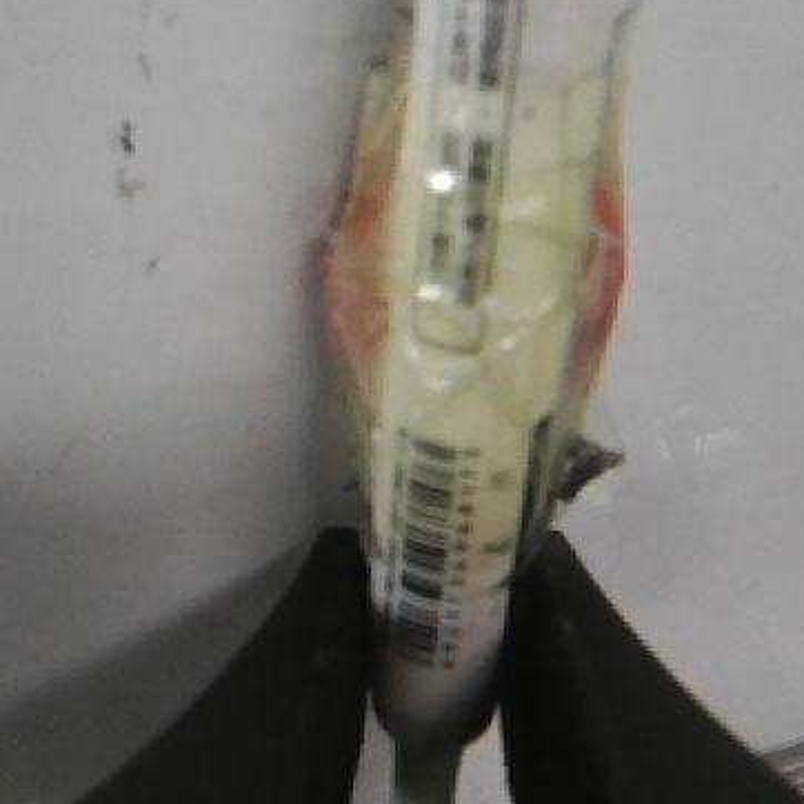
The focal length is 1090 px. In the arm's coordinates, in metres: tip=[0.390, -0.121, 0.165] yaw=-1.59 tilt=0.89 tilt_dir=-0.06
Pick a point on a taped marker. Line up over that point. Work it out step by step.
Taped marker: pixel (456, 387)
Spot straight below the gripper: (441, 609)
Gap right in the picture ≈ -0.002 m
Gap up in the picture ≈ 0.007 m
Picture right, in the arm's axes = (cos(yaw), sin(yaw)) = (cos(-1.59), sin(-1.59)) = (-0.019, -1.000)
Picture up, in the arm's axes = (-sin(yaw), cos(yaw)) = (1.000, -0.019)
Move = gap right · picture right + gap up · picture up = -0.002 · (-0.019, -1.000) + 0.007 · (1.000, -0.019) = (0.007, 0.002) m
New position = tip + move = (0.390, -0.121) + (0.007, 0.002) = (0.397, -0.119) m
Length of the move = √(0.007² + 0.002²) = 0.007 m
Lined up before the move (within 0.02 m)? 0.007 < 0.02, so yes
